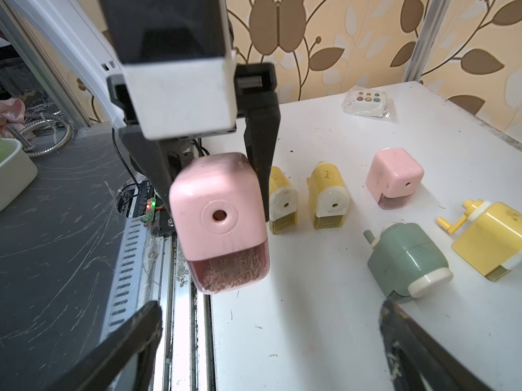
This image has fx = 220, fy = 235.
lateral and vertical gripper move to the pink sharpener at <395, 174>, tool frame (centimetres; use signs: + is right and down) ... 19, 4
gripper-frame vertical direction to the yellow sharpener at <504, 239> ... down
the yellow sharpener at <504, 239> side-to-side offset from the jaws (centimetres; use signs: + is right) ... 28
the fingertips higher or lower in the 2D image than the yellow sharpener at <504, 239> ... lower
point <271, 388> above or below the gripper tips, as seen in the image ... below
